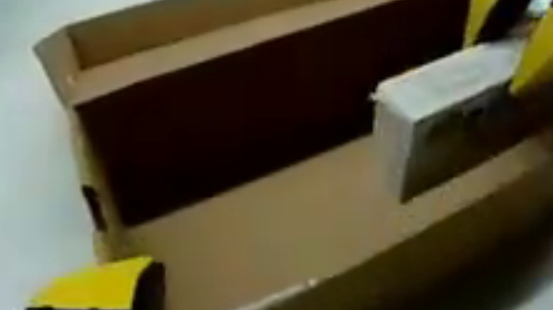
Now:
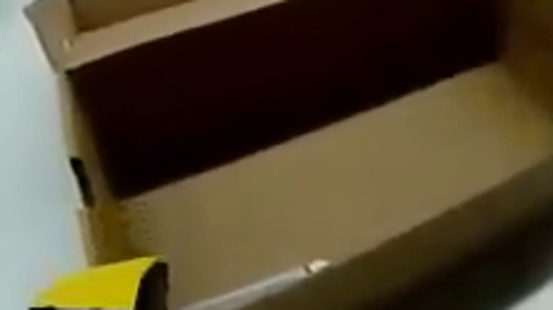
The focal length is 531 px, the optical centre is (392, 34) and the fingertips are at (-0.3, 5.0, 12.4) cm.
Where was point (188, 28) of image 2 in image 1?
[190, 64]
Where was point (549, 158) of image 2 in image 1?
[530, 176]
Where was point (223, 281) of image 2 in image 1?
[226, 301]
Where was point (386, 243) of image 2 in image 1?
[377, 258]
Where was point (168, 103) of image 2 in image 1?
[173, 135]
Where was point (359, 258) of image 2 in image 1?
[351, 272]
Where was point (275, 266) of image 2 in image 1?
[276, 286]
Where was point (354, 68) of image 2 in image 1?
[344, 98]
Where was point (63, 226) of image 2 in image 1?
[74, 251]
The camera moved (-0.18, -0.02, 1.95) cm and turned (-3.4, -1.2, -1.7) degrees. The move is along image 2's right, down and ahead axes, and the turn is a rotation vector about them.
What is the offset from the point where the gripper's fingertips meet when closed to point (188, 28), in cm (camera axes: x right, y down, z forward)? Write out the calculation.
In image 1: (190, 64)
Lens distortion: too large to triangulate
Depth ~ 26.5 cm
Right of the camera ~ -10.7 cm
Down from the camera ~ -0.3 cm
From the fingertips = (right, down, depth) - fingertips = (-10.7, -0.3, 26.5) - (-0.3, 5.0, 12.4) = (-10.4, -5.3, 14.1) cm
Between the fingers? no
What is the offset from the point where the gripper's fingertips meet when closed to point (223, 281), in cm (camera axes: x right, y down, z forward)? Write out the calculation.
In image 1: (226, 301)
Lens distortion: too large to triangulate
Depth ~ 24.5 cm
Right of the camera ~ -8.8 cm
Down from the camera ~ 12.9 cm
From the fingertips = (right, down, depth) - fingertips = (-8.8, 12.9, 24.5) - (-0.3, 5.0, 12.4) = (-8.5, 7.9, 12.1) cm
Between the fingers? no
